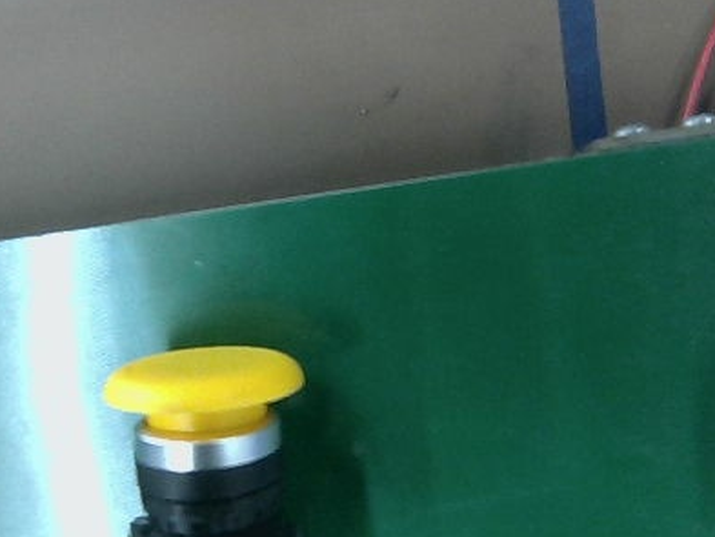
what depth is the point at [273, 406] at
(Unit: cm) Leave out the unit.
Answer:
18.8
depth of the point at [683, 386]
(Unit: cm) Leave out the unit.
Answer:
18.2
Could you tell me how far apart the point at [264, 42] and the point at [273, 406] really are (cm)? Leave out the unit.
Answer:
12.0
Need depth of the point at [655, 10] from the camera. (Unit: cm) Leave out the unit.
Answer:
24.8
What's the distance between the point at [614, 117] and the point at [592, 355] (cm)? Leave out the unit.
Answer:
9.4
